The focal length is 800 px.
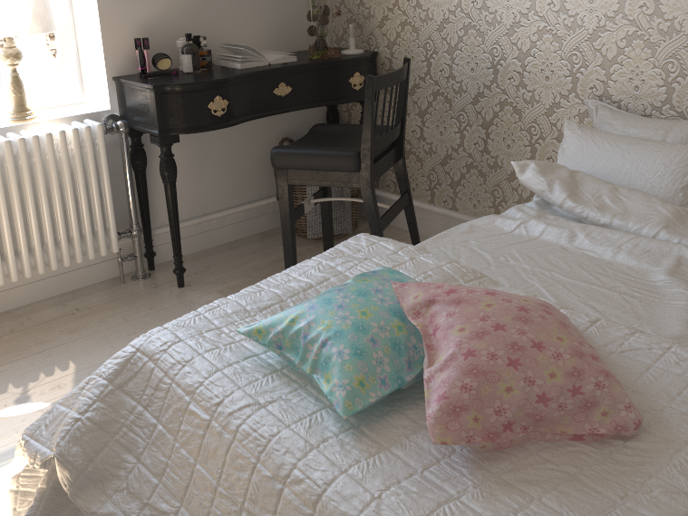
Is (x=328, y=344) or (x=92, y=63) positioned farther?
(x=92, y=63)

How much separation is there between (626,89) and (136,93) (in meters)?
1.81

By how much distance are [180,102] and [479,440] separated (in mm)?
2069

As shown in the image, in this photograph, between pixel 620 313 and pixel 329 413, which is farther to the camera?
pixel 620 313

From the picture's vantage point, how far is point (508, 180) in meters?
3.16

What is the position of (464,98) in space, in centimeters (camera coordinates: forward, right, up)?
(322, 49, 65)

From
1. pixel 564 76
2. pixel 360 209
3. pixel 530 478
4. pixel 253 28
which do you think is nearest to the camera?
pixel 530 478

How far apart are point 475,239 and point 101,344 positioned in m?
1.39

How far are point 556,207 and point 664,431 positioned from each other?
1187 millimetres

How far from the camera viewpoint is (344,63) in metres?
3.35

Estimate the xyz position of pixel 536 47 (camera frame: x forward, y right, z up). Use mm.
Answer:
(2864, 712, 775)

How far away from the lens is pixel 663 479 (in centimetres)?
119

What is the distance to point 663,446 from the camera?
1257mm

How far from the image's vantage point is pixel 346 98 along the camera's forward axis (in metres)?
3.41

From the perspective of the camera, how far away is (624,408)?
1.29 m

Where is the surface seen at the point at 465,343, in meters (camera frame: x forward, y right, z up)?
(1.33, 0.20, -0.14)

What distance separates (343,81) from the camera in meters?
3.38

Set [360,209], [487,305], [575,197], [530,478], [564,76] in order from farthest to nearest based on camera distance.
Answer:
[360,209] > [564,76] > [575,197] > [487,305] > [530,478]

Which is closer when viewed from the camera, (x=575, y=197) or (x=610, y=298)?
(x=610, y=298)

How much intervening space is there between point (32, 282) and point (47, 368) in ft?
1.96

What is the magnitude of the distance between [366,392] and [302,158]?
1.59 meters

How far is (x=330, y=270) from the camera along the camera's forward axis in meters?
1.93

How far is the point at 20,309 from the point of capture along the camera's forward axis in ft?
10.4
